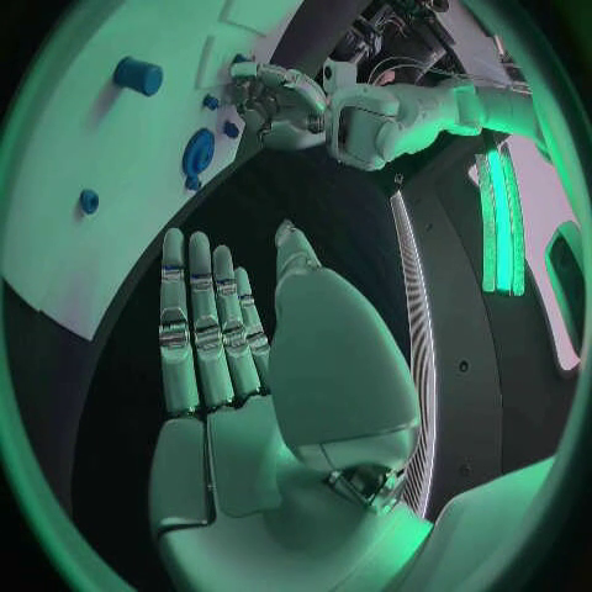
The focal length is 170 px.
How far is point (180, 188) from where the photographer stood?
202mm

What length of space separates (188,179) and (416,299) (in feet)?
5.441

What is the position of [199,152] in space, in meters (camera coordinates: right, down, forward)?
(-0.128, -0.159, 0.177)

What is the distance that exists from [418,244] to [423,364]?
3.492 ft

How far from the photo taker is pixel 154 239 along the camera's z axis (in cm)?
20.2

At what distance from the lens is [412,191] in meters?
1.779

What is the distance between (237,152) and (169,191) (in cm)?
21.9

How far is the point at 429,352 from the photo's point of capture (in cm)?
100.2

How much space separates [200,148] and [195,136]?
0.016m

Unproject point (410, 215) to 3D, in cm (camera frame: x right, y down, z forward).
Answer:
(151.5, -82.2, 170.7)

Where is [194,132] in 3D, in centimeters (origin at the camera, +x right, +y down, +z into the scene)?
(-12.8, -17.2, 15.6)

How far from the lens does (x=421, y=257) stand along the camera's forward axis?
4.550 ft

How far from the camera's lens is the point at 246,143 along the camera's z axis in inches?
13.41

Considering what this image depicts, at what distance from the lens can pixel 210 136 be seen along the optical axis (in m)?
0.178

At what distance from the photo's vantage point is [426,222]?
144.1 cm

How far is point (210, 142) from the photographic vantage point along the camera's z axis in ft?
0.605

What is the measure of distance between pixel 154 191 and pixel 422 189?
2623 mm
